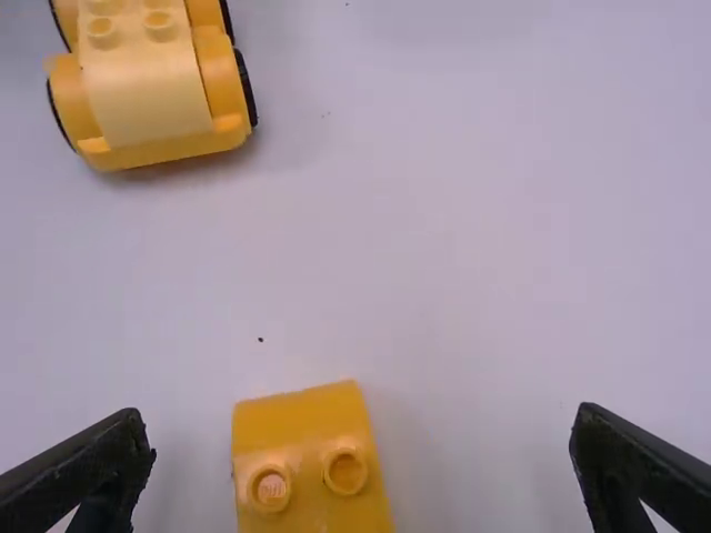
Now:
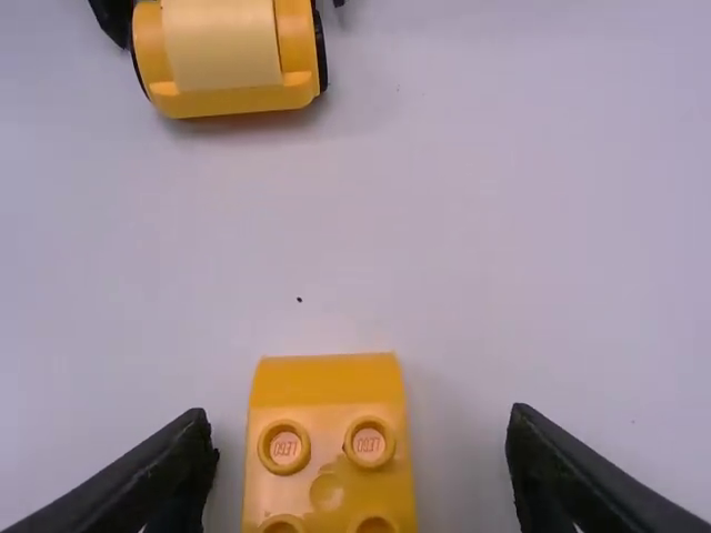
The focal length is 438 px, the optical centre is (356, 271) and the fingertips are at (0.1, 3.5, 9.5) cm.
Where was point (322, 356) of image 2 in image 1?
[292, 395]
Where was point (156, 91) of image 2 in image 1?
[84, 148]
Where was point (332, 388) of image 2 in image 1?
[306, 426]
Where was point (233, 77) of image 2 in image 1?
[164, 127]
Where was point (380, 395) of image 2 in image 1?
[349, 425]
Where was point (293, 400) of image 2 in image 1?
[273, 442]
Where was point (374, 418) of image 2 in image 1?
[347, 448]
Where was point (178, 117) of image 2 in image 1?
[109, 170]
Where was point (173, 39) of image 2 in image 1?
[98, 98]
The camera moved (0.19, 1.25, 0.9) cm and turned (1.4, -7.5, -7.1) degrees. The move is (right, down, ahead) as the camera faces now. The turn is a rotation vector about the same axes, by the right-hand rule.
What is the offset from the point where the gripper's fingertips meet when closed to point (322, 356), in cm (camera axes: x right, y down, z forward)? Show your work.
In image 1: (292, 395)
Lens distortion: small
With the camera's turn undone = (292, 395) rotated by (-1.4, 7.5, 7.1) degrees = (334, 400)
Parallax in y = 400 - 356 = 44 px
Pixels from centre = 400 - 271 = 129 px
Depth = (focal length · move down - pixels from centre · move ahead) / parallax = (438 · 1.25 - 129 · 0.9) / 44 = (547.5 - 116.1) / 44 = 431.4 / 44 = 9.8 cm
Right of the camera = (x - centre x) · depth / focal length = (322 - 356) · 9.8 / 438 = -0.8 cm
Down from the camera = (y - centre y) · depth / focal length = (356 - 271) · 9.8 / 438 = 1.9 cm
From the fingertips = (right, down, depth) - fingertips = (-0.8, 1.9, 9.8) - (0.1, 3.5, 9.5) = (-0.9, -1.6, 0.3) cm
Between the fingers? maybe
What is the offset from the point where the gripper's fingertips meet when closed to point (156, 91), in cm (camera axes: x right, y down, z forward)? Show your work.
In image 1: (84, 148)
Lens distortion: small
With the camera's turn undone = (84, 148) rotated by (-1.4, 7.5, 7.1) degrees = (174, 140)
Parallax in y = 140 - 91 = 49 px
Pixels from centre = 140 - 271 = -131 px
Depth = (focal length · move down - pixels from centre · move ahead) / parallax = (438 · 1.25 - (-131) · 0.9) / 49 = (547.5 - (-117.9)) / 49 = 665.4 / 49 = 13.6 cm
Right of the camera = (x - centre x) · depth / focal length = (156 - 356) · 13.6 / 438 = -6.2 cm
Down from the camera = (y - centre y) · depth / focal length = (91 - 271) · 13.6 / 438 = -5.6 cm
From the fingertips = (right, down, depth) - fingertips = (-6.2, -5.6, 13.6) - (0.1, 3.5, 9.5) = (-6.3, -9.1, 4.1) cm
Between the fingers? no
